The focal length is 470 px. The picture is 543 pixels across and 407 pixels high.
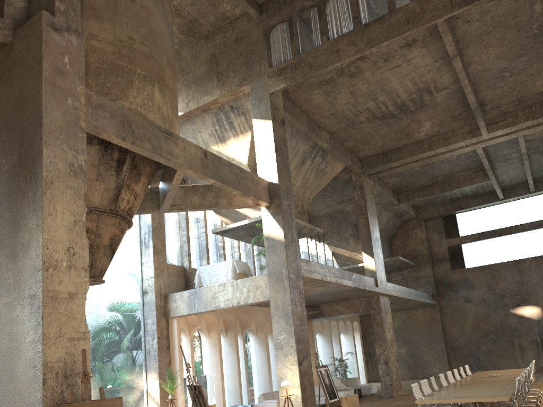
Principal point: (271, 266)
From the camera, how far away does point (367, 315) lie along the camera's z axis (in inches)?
1081

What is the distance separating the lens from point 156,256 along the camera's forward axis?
14.2 metres

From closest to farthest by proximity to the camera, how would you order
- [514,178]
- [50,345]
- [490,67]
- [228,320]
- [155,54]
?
[50,345] → [155,54] → [490,67] → [228,320] → [514,178]

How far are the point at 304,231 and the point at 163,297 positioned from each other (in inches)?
219

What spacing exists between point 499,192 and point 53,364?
23103 mm

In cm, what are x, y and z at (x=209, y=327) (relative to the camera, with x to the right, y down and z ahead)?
(-211, 206, 1580)

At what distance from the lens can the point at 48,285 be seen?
17.6ft

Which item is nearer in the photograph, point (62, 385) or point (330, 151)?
point (62, 385)

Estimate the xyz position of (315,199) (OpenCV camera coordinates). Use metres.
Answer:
(2.02, -3.09, 21.47)

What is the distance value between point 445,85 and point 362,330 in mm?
16337

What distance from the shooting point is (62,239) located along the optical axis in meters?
5.62

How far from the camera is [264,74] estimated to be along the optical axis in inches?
500

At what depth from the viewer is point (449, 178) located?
72.2 feet

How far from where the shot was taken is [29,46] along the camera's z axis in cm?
607

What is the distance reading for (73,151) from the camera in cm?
600

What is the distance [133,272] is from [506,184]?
46412mm

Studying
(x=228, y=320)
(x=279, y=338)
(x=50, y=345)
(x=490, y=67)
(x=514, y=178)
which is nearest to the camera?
(x=50, y=345)

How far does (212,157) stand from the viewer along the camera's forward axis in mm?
10199

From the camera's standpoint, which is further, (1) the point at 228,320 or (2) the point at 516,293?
(2) the point at 516,293

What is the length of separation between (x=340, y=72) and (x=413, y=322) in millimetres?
16738

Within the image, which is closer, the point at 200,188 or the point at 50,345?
the point at 50,345

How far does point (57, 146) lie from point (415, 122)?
43.9ft

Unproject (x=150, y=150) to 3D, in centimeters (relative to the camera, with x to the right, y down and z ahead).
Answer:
(-221, -213, 854)
